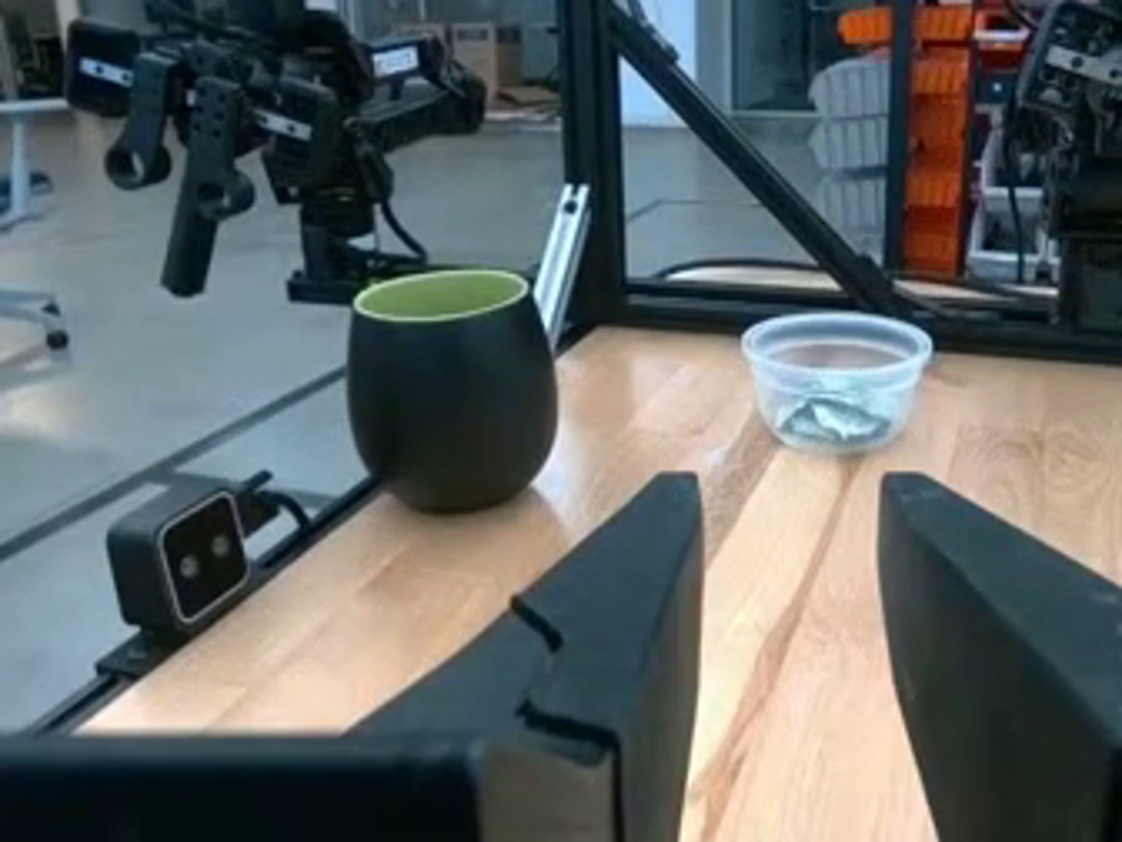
Not the length, the width: how wide is the dark green round container at (449, 385)?
Answer:
9.3 centimeters
